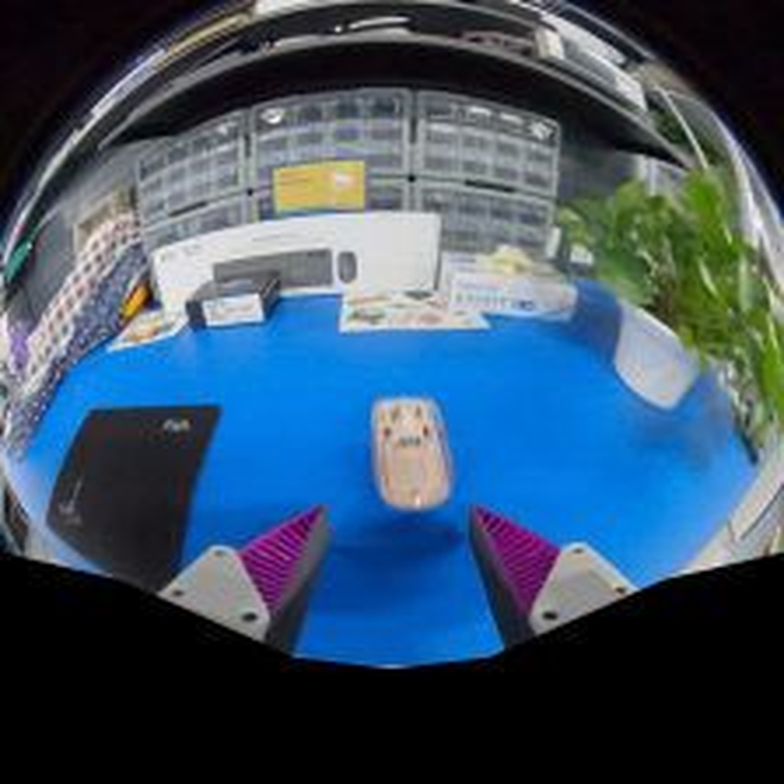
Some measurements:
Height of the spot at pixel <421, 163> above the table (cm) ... 23.1
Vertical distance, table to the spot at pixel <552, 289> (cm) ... 5.5
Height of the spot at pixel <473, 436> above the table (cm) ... 0.0
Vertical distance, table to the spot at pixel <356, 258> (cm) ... 6.5
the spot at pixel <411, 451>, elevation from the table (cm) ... 1.7
